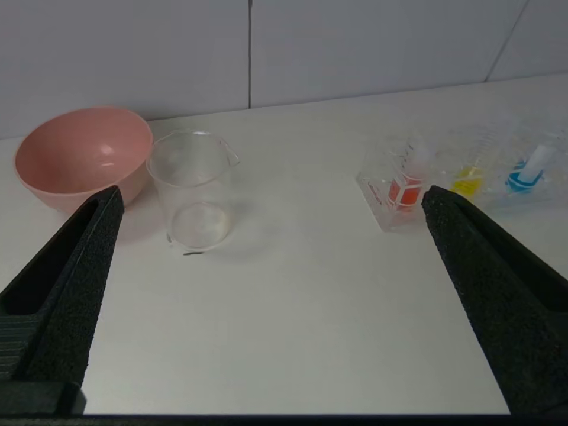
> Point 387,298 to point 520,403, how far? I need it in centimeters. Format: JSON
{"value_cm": 32.5}
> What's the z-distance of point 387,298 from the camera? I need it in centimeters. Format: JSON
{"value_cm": 39.7}
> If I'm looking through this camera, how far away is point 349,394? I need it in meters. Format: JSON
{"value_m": 0.336}
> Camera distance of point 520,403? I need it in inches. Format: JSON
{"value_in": 3.2}
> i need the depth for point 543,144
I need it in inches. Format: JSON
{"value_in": 16.7}
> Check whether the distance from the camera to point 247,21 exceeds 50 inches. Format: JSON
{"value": false}
